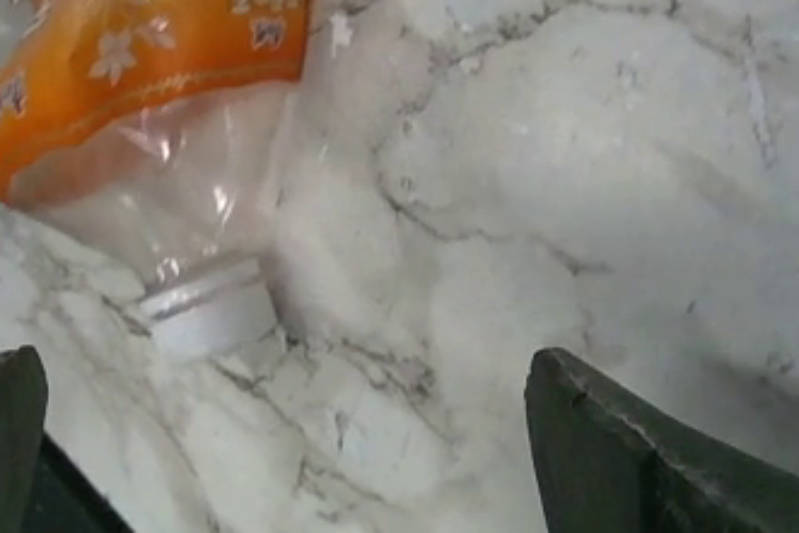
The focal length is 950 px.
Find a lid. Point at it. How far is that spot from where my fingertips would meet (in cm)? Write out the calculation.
Where the fingertips would meet: at (281, 372), depth ≈ 14.9 cm
Lid: at (218, 312), depth ≈ 22.9 cm
Ahead = object depth − fingertip depth = 22.9 − 14.9 = 8.0 cm
Right of the fingertips ≈ -1.8 cm
Down from the fingertips ≈ -0.4 cm
Straight-line distance = √(ahead² + right² + down²) = √(8.0² + (-1.8)² + (-0.4)²) = 8.2 cm
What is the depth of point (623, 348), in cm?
17.5
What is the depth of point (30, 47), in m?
0.201
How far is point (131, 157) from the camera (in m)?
0.216
